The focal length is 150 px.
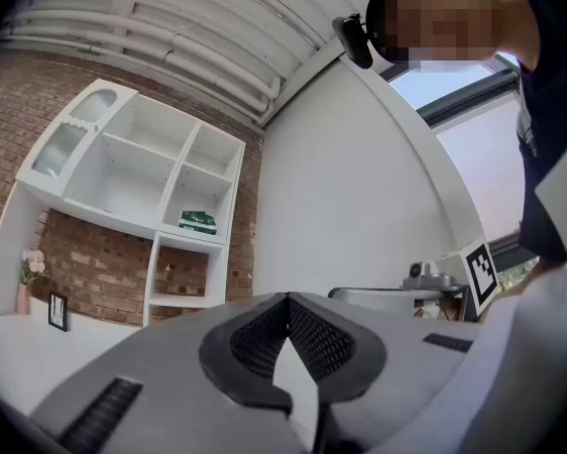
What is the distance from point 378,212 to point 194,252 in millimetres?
969

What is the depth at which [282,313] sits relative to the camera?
10.2cm

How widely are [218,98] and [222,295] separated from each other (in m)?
1.570

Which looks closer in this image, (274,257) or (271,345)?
(271,345)

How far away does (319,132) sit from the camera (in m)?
0.880

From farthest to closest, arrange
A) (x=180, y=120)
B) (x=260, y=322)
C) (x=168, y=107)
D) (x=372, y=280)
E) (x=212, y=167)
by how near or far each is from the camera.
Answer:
(x=212, y=167), (x=180, y=120), (x=168, y=107), (x=372, y=280), (x=260, y=322)

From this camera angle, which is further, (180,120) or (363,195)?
(180,120)

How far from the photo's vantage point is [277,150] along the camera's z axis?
1.210 metres

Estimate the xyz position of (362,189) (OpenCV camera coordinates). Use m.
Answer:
(0.344, -0.161, 0.601)

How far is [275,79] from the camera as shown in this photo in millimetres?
1141

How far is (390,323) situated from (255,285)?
1.038m

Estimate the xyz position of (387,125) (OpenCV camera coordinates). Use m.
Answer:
(0.494, -0.470, 0.539)

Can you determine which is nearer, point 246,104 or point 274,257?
point 274,257

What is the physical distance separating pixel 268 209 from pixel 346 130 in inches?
28.46

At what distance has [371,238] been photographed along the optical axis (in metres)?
0.536

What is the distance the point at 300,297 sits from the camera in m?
0.102

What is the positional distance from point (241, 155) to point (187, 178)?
0.343 m

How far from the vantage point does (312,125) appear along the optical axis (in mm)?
952

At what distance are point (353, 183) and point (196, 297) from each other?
3.164 ft

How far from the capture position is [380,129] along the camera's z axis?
22.26 inches

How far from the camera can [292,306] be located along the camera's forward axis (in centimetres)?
10.3

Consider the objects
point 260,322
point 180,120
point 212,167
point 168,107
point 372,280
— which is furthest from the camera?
point 212,167

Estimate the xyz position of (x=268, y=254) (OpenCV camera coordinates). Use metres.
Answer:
(-0.094, 0.179, 0.973)
